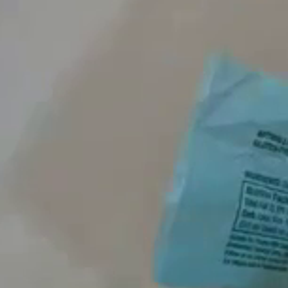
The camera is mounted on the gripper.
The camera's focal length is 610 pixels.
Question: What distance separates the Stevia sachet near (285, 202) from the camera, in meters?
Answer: It's about 0.109 meters away.

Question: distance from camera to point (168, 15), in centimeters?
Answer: Close to 13.8 centimeters.

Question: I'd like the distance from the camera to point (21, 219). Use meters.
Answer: Approximately 0.153 meters.

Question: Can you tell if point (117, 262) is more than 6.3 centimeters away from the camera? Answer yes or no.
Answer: yes

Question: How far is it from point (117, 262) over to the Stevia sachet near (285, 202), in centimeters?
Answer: Estimated: 4.9 centimeters.

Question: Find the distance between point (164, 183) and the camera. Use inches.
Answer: 5.5 inches or so.

